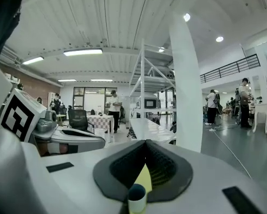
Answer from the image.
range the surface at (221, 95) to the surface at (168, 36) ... 5.90 metres
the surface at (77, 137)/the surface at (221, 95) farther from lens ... the surface at (221, 95)
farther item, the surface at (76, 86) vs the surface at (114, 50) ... the surface at (76, 86)
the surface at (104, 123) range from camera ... 2.34 metres
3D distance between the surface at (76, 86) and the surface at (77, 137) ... 5.74 metres
